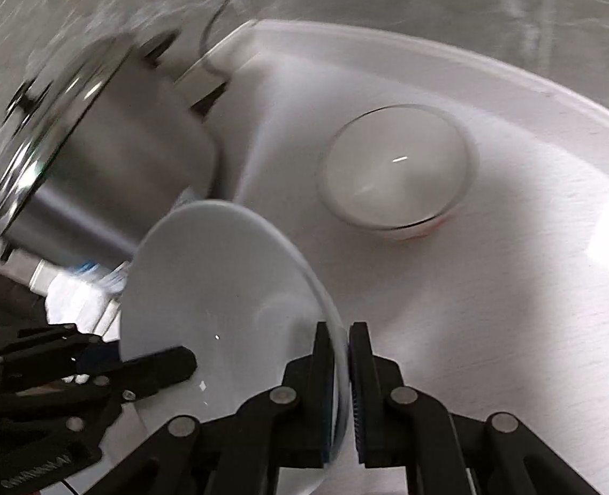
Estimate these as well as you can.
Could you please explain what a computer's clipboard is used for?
A clipboard temporarily holds copied or cut data so that it can be pasted elsewhere.
If I'm looking through this camera, how far away is the white counter @ (x=577, y=317)?
6.9 inches
More than 20 inches between the camera and the steel pot @ (x=106, y=156)? Return a boolean.
false
Distance of the spot at pixel (x=257, y=207) from the lens?
13.2 inches
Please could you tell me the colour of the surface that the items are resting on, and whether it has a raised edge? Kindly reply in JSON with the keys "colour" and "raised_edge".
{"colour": "white", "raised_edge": true}
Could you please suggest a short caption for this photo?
Robot gripper holding a white dish
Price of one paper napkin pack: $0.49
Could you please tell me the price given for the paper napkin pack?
The paper napkin pack is priced at $0.49.
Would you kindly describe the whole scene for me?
A black gripper reaches in from the bottom of the view and holds a white, rounded dish by its rim. Another white, round vessel stands on a pale surface beyond it, and a shiny metal pot is at the upper left. Part of a grey, mottled surface is visible along the top.
